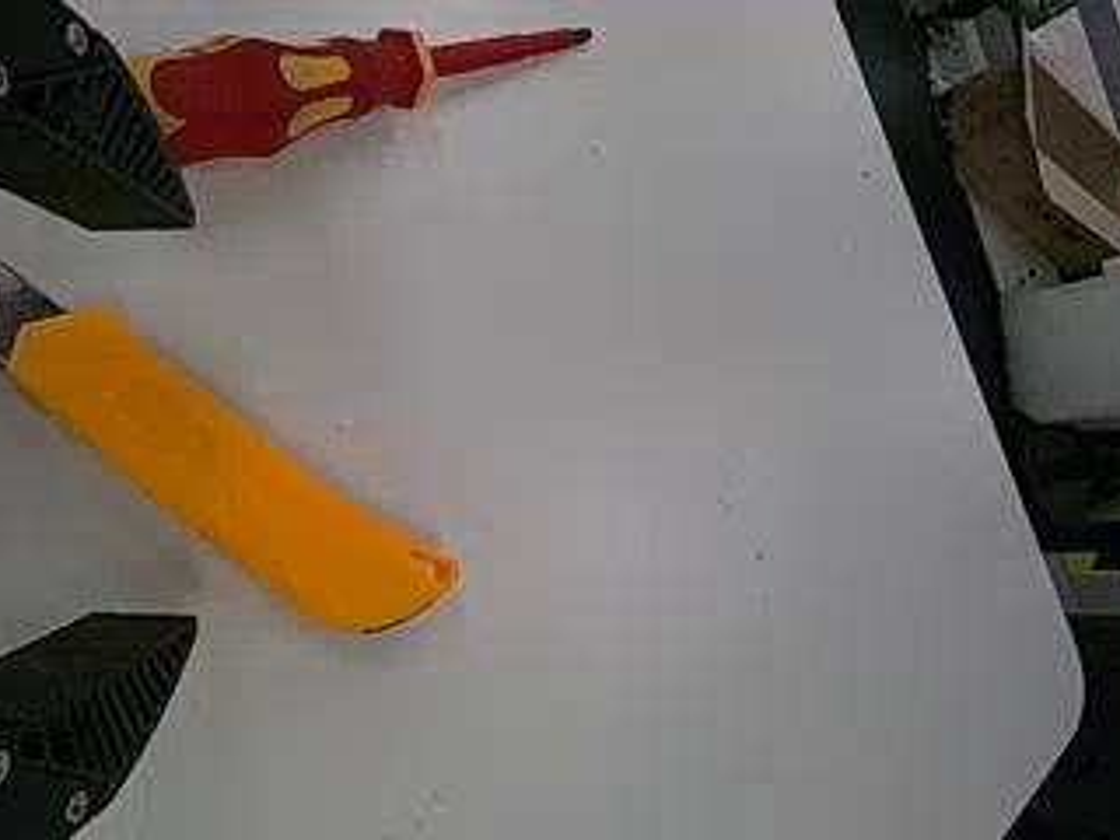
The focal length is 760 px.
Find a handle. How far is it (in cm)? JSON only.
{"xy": [323, 551], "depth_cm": 19.7}
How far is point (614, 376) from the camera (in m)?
0.290
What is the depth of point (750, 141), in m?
0.360
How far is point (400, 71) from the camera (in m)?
0.236
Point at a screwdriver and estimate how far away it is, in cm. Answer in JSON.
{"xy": [243, 96], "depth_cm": 19.8}
